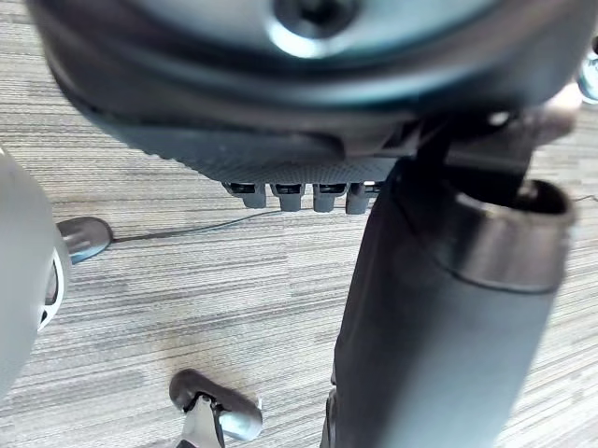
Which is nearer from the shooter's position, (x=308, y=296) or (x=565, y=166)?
(x=308, y=296)

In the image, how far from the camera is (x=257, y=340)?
604mm

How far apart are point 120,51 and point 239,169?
0.116 feet

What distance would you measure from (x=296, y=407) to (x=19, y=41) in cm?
90.2

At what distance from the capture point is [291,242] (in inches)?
24.76

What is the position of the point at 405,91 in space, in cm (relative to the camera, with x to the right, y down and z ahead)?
(1.5, -2.4, 4.5)

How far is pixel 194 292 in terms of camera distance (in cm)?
56.4

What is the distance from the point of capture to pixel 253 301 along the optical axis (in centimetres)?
60.1

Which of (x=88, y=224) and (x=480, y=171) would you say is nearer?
(x=480, y=171)

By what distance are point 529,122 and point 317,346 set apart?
2.159 ft

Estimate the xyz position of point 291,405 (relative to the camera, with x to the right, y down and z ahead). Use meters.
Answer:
(-0.044, 0.373, 0.627)

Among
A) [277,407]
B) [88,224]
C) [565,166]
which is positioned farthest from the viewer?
[565,166]

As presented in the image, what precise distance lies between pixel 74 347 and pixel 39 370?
6.6 cm

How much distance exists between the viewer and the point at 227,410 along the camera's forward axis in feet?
1.708

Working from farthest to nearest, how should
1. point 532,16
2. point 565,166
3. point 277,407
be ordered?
point 565,166
point 277,407
point 532,16

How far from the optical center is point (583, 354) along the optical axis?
93.4 centimetres

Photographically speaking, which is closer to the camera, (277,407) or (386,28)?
(386,28)

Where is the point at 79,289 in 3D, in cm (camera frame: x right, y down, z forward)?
(-41.9, 9.0, 50.4)

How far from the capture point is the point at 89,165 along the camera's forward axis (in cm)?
50.7

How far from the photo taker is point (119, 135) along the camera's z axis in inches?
2.40

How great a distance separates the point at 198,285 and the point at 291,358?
0.264 meters

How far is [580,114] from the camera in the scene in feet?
3.109
